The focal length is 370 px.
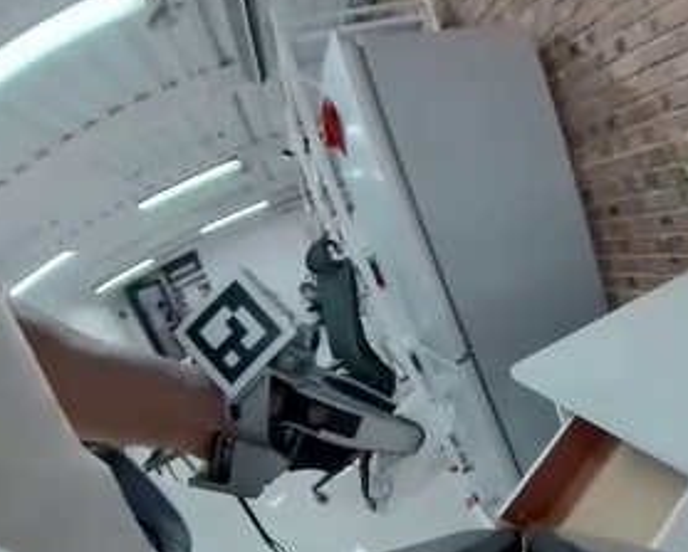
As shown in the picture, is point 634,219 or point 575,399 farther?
point 634,219

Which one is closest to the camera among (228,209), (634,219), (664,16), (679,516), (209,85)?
(679,516)

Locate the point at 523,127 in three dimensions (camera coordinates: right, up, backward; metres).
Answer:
(0.472, 0.445, -0.962)

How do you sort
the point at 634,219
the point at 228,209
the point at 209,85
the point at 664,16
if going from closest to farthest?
the point at 664,16, the point at 634,219, the point at 209,85, the point at 228,209

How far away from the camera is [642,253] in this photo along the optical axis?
0.856 metres

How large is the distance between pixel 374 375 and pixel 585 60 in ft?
5.244

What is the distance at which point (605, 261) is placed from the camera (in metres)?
1.037

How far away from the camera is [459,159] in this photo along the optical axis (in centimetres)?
95.0

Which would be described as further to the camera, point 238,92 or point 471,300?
point 238,92

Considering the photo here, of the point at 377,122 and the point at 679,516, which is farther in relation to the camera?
the point at 377,122

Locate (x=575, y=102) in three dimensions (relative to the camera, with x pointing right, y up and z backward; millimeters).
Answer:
(646, 568, -956)

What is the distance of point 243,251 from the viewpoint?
5.459 m

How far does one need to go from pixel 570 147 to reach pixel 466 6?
79.2 cm

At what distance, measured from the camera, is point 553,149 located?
972 millimetres

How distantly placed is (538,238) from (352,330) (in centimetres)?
109.5

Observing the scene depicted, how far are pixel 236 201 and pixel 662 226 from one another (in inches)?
205.45

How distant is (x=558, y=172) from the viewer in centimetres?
97.5

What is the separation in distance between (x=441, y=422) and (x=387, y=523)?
54.4cm

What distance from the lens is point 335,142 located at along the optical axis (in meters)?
1.194

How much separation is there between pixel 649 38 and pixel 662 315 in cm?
69.4

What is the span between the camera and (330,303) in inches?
80.08

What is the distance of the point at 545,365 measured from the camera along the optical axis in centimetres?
56.6

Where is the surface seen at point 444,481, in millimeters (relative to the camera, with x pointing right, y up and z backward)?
(411, -972, -1569)
